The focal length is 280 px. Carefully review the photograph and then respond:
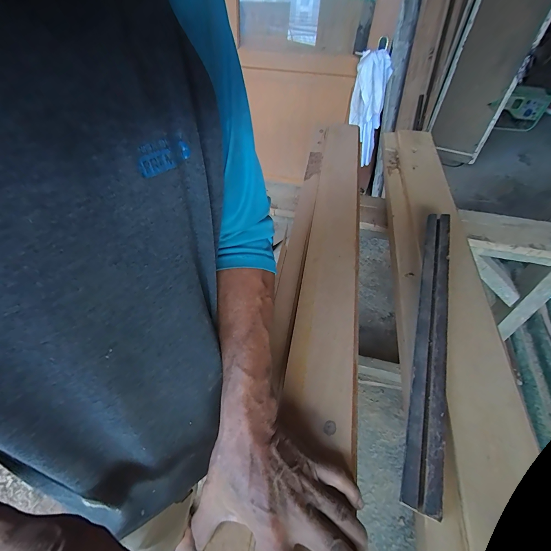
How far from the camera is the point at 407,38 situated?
1.42m

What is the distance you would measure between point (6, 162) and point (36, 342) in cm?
9.5

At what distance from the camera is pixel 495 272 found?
0.67 meters

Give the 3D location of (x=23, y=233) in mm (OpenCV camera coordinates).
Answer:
(-111, -18, 122)

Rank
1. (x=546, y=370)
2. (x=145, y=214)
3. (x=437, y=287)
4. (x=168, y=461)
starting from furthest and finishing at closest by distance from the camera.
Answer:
(x=546, y=370) > (x=437, y=287) > (x=168, y=461) > (x=145, y=214)

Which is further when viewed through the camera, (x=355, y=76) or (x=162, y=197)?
(x=355, y=76)

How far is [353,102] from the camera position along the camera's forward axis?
1497 millimetres

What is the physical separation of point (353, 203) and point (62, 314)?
0.55 metres

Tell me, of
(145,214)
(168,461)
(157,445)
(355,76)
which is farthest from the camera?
(355,76)

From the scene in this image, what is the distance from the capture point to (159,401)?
254 mm

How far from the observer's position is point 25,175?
0.378 ft

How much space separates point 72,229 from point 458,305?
0.48 meters

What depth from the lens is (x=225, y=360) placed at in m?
0.29

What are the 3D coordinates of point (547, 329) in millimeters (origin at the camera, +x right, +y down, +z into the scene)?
(1095, 216, 1112)

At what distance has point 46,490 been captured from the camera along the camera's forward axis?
32.3cm

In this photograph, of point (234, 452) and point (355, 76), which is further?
point (355, 76)

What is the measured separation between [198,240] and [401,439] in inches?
47.93

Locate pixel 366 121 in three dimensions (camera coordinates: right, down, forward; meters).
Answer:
(0.499, -0.842, 1.510)

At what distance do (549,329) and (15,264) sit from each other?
1598mm

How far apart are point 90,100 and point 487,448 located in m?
0.46

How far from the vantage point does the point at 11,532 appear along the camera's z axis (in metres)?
0.23

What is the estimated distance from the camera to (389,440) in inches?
42.74

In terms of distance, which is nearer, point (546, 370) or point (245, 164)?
point (245, 164)
